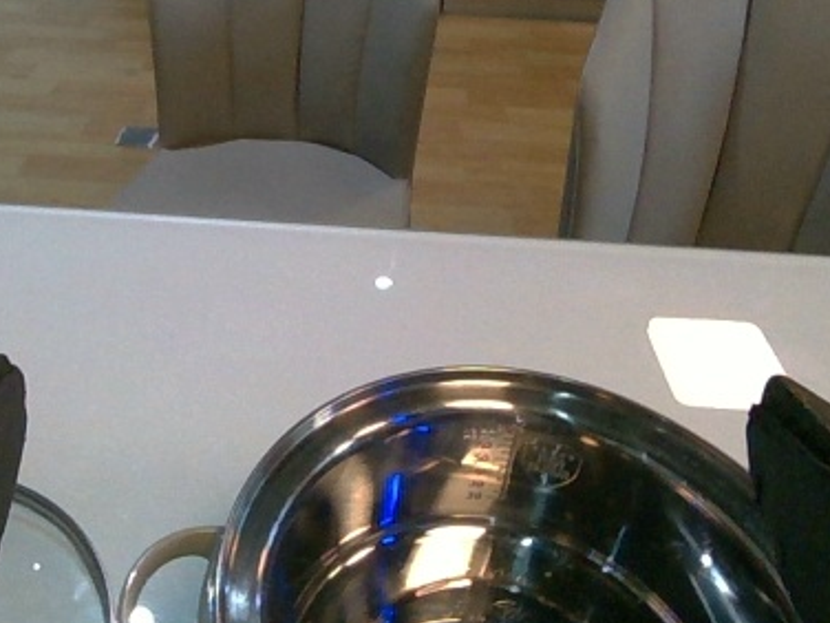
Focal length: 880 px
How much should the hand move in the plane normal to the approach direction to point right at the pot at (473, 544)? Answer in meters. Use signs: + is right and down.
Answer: (0.074, 0.284)
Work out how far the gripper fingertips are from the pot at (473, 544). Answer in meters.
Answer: 0.361
